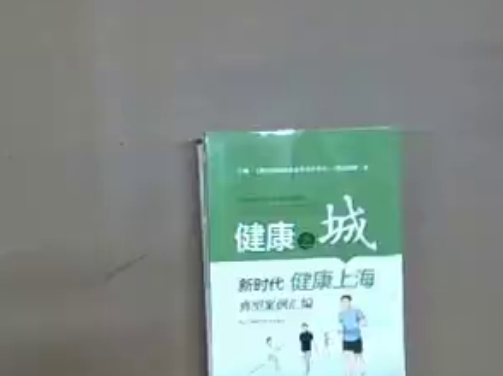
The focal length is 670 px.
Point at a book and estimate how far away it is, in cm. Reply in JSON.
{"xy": [300, 205], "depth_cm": 57.7}
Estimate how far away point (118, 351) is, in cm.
61.7
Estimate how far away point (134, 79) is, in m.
0.61
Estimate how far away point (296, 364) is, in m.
0.58
